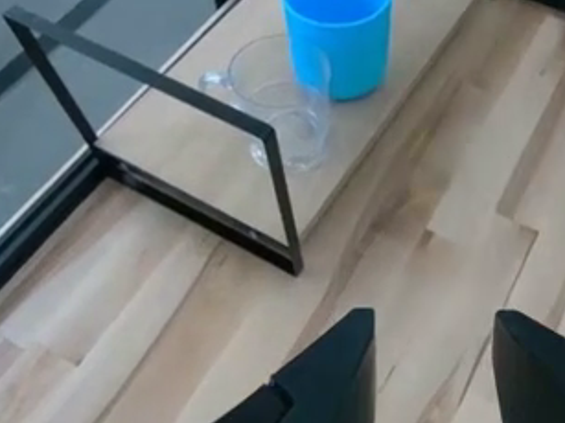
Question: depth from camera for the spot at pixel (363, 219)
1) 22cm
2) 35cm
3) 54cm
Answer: 3

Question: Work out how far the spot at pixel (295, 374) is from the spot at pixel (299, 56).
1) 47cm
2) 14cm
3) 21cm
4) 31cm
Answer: 1

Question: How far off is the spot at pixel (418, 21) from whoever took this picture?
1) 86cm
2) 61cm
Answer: 2

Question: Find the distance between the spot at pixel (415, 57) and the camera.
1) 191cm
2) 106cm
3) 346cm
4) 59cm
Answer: 4

